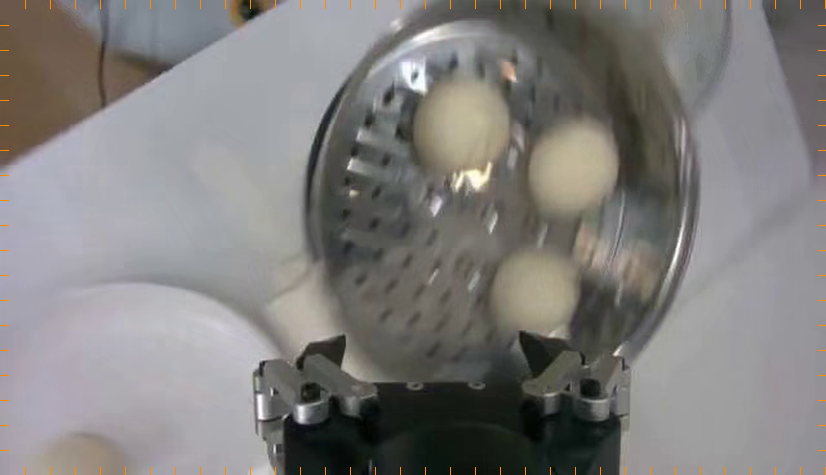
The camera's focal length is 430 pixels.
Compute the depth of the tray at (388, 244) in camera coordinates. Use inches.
13.2 inches
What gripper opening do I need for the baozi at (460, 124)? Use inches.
2.9 inches
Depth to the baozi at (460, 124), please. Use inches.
12.2 inches
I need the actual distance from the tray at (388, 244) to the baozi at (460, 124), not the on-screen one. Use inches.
4.2 inches
